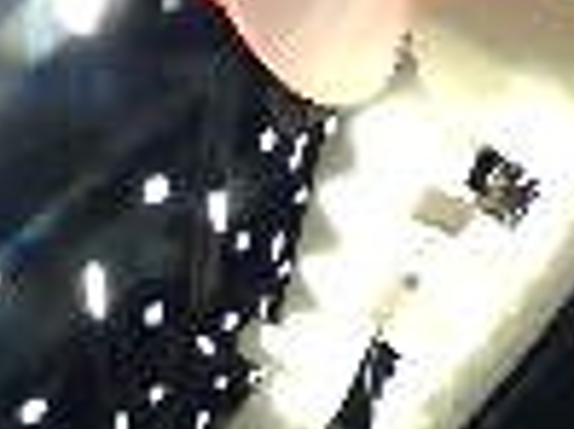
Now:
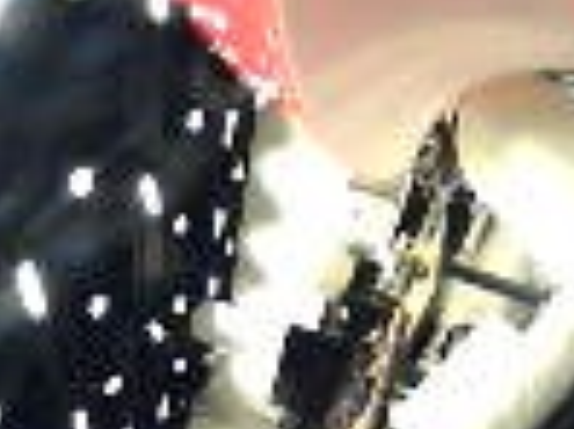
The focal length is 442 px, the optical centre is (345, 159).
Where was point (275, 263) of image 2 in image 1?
[327, 289]
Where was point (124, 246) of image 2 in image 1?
[184, 257]
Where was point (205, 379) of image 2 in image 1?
[246, 397]
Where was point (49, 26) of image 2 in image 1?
[139, 35]
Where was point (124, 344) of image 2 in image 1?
[169, 355]
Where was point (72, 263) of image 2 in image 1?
[135, 267]
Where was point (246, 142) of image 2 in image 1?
[311, 166]
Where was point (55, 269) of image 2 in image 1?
[118, 271]
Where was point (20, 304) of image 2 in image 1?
[83, 302]
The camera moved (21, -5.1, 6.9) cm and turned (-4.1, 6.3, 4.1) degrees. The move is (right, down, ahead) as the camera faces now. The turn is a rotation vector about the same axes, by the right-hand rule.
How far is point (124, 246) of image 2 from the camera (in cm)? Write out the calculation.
In image 1: (184, 257)
Lens distortion: too large to triangulate
Depth by eye ~ 453.8 cm
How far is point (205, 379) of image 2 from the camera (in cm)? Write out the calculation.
In image 1: (246, 397)
Lens distortion: too large to triangulate
Depth by eye ~ 641.4 cm
